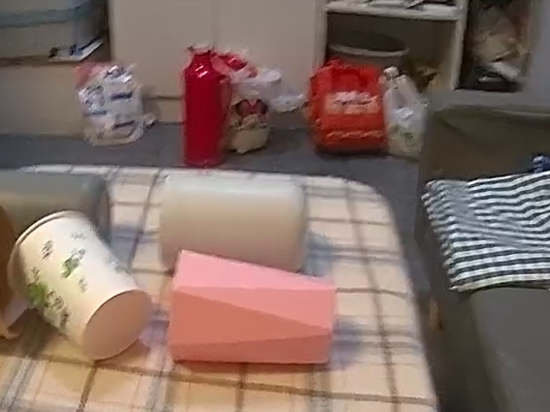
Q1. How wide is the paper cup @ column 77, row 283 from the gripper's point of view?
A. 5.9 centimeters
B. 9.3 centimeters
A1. A

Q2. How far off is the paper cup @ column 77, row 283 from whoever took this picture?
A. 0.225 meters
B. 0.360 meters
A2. B

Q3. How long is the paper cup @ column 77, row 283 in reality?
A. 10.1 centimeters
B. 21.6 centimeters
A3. A

